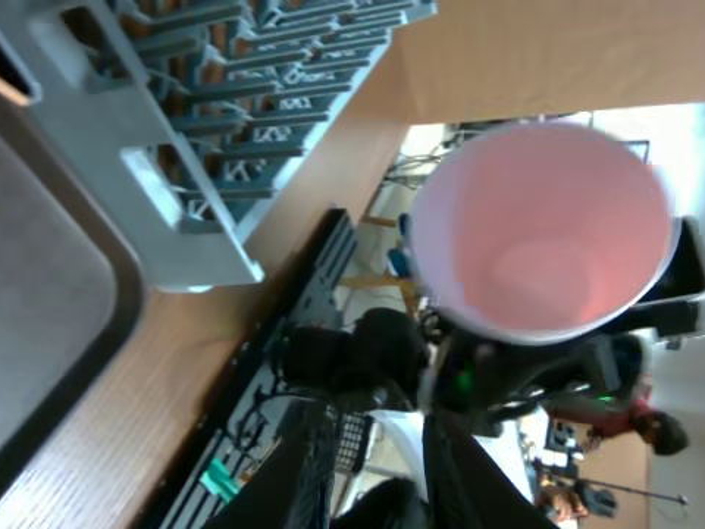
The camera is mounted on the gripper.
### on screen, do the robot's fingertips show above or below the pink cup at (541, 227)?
Below

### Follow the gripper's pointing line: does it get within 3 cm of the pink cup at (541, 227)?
No

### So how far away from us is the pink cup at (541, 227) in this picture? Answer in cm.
18.9 cm

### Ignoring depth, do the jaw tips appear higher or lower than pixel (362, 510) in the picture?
Higher

